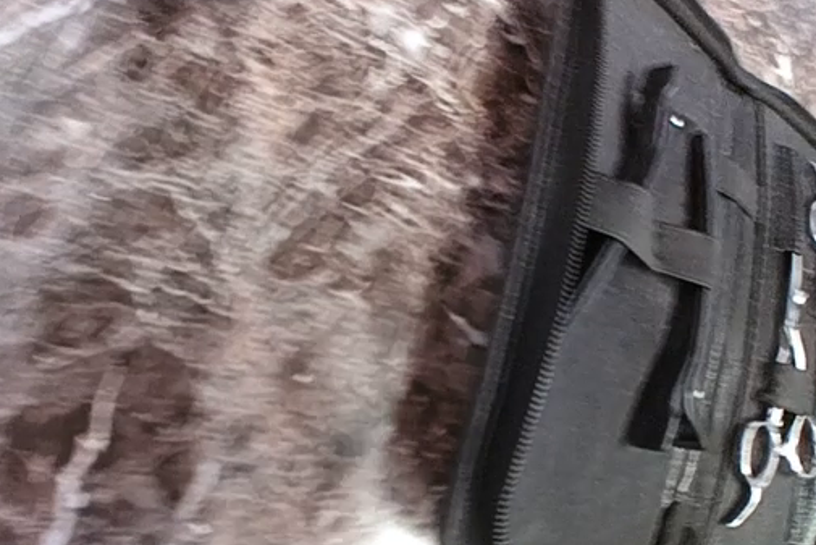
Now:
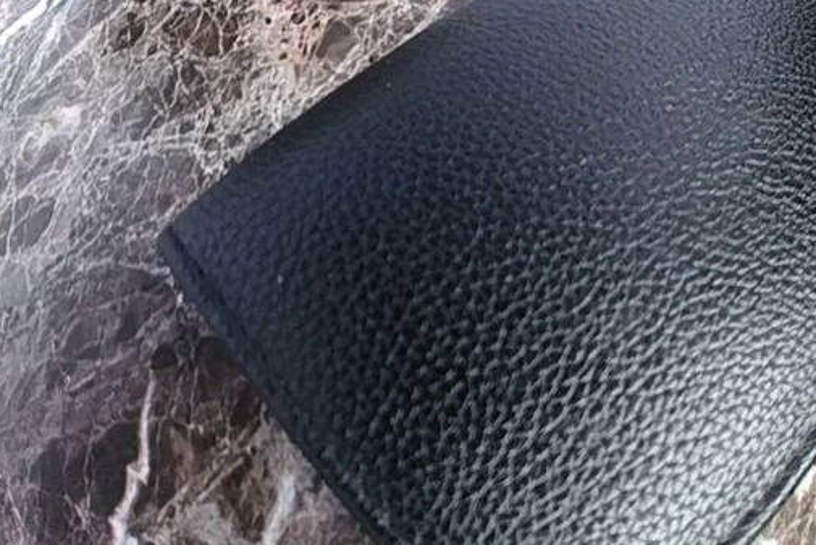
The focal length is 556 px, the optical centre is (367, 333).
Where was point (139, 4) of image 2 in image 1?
[158, 41]
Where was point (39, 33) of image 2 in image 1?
[62, 36]
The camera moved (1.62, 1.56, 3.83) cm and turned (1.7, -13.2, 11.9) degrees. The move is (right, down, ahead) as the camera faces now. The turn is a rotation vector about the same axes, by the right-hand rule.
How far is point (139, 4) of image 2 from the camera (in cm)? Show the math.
Match in image 1: (158, 41)
Lens distortion: too large to triangulate
Depth by eye: about 12.4 cm
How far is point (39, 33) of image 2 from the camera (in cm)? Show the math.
Match in image 1: (62, 36)
Lens distortion: too large to triangulate
Depth by eye: about 12.5 cm
